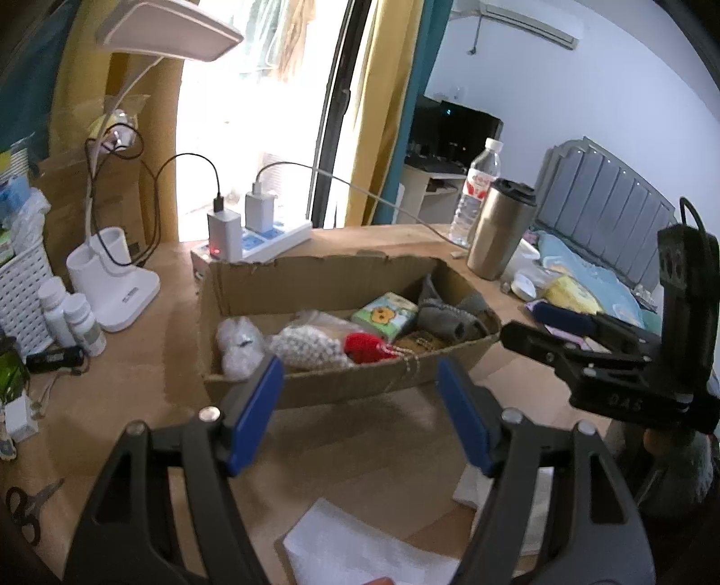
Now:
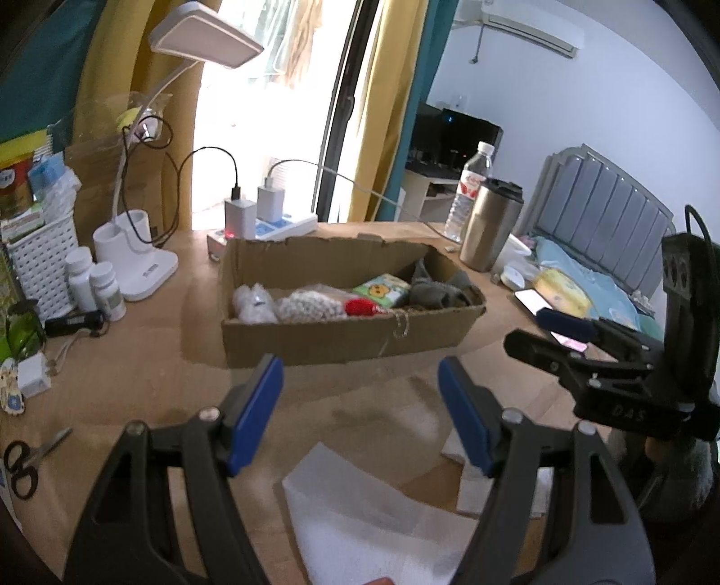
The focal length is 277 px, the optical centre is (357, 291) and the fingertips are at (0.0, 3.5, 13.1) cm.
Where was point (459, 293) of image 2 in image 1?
[475, 321]
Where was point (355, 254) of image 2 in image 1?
[354, 271]
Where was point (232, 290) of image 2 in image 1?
[216, 323]
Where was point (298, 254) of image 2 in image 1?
[290, 275]
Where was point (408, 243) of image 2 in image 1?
[413, 258]
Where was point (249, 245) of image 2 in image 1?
[233, 268]
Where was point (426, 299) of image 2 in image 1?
[437, 328]
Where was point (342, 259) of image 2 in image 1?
[340, 278]
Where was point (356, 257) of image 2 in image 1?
[356, 275]
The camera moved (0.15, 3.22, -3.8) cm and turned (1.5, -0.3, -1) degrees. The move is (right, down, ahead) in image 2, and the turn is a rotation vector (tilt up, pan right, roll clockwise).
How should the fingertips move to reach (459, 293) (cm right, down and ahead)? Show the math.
Match in image 1: (475, 321)
Lens distortion: small
Corrected for the turn = (475, 321) rotated by (-1.5, 0.3, 1) degrees = (477, 331)
Disparity in y = 331 - 293 = 38 px
Pixels from centre = 331 - 291 = 40 px
Depth = (focal length * move down - pixels from centre * move ahead) / disparity = (277 * 3.22 - 40 * (-3.8)) / 38 = (891.94 - (-152)) / 38 = 1043.94 / 38 = 27.5 cm
Right of the camera ≈ 10.6 cm
Down from the camera ≈ 0.3 cm
Offset = (right, down, depth) - fingertips = (10.6, 0.3, 27.5) - (0.0, 3.5, 13.1) = (10.6, -3.2, 14.4) cm
Would closing now pinch that exact spot? no
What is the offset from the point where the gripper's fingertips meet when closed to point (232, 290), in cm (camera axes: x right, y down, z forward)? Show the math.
Match in image 1: (216, 323)
Lens distortion: significant, but it mostly cancels in the depth
Corrected for the turn = (216, 323) rotated by (-1.5, 0.3, 1) degrees = (217, 328)
Disparity in y = 328 - 290 = 38 px
Pixels from centre = 328 - 291 = 37 px
Depth = (focal length * move down - pixels from centre * move ahead) / disparity = (277 * 3.22 - 37 * (-3.8)) / 38 = (891.94 - (-140.6)) / 38 = 1032.54 / 38 = 27.2 cm
Right of the camera ≈ -13.2 cm
Down from the camera ≈ -0.1 cm
Offset = (right, down, depth) - fingertips = (-13.2, -0.1, 27.2) - (0.0, 3.5, 13.1) = (-13.2, -3.6, 14.1) cm
Would closing now pinch that exact spot? no
